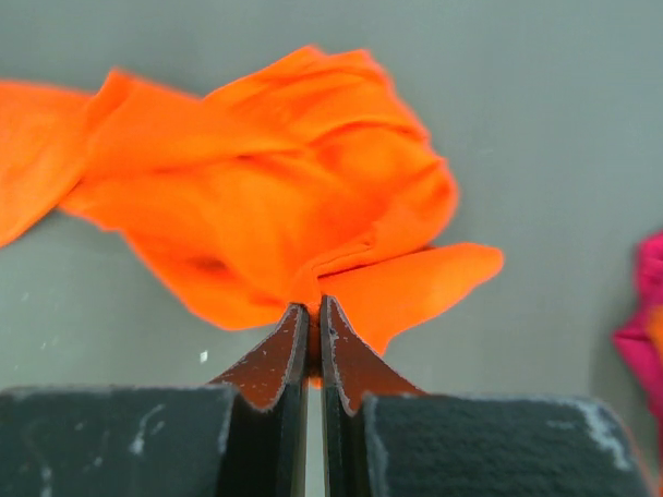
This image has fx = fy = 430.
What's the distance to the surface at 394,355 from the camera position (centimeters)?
34.4 cm.
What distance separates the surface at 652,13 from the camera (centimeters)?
41.0 cm.
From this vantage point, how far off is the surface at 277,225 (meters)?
0.297 m.
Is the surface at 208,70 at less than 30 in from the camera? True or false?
True.
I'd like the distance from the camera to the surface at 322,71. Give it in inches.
13.5 in.
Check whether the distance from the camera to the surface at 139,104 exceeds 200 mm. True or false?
True.
